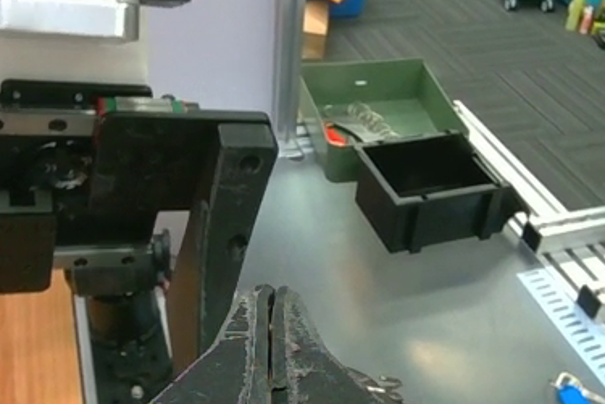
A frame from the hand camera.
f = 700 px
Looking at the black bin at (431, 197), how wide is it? 16.5 cm
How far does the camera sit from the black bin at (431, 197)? 73.6 cm
